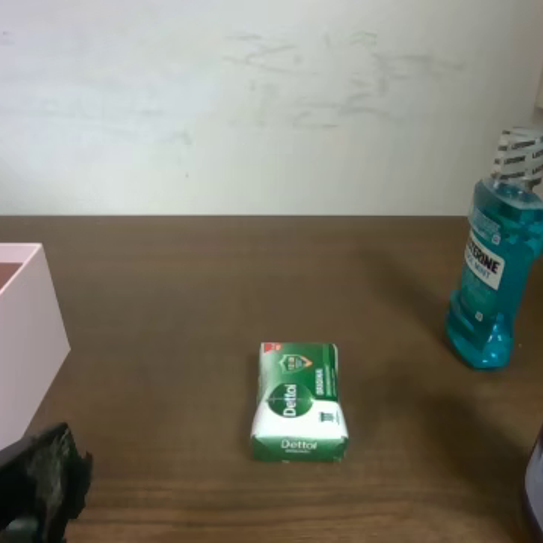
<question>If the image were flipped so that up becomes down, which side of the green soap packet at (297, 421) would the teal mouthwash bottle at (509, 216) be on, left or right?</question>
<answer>right</answer>
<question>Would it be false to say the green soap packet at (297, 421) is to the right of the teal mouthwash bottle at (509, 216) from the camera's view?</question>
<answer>yes</answer>
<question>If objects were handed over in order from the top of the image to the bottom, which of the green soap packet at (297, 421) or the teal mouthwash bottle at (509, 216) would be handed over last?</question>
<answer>the green soap packet</answer>
